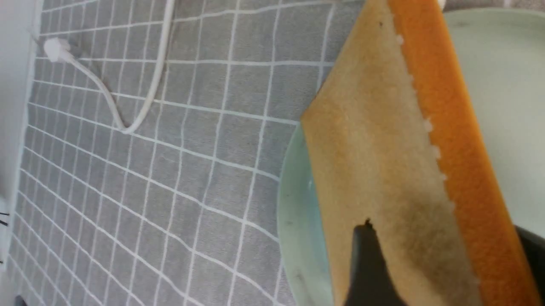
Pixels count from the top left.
Tell me if the spot at pixel (482, 116) is nearer to the camera than 0.4 metres. (yes/no)
Yes
Figure out whether the slice at (374, 148) or the spot at pixel (54, 28) is nearer the camera. Reply in plain English.
The closer one is the slice at (374, 148).
Going by depth from the camera, is the spot at pixel (162, 24) the nearer one relative to the spot at pixel (119, 43)? (yes/no)
Yes
